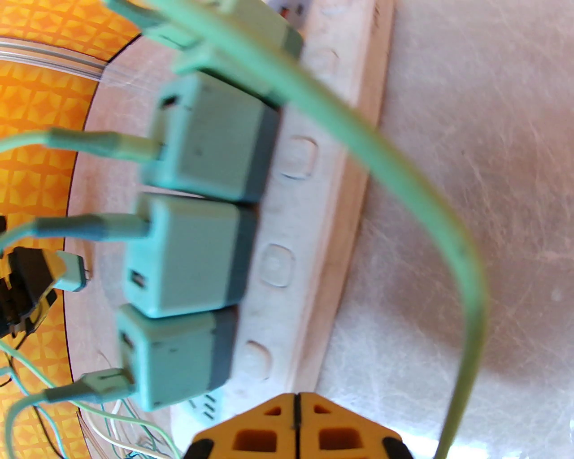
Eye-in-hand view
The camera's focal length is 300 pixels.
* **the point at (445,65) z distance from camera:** 10.4 centimeters.
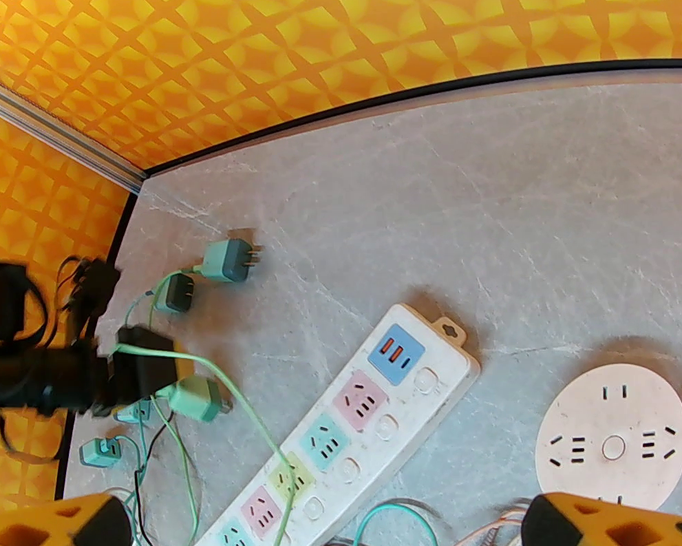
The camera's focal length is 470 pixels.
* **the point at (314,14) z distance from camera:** 38.0 centimeters.
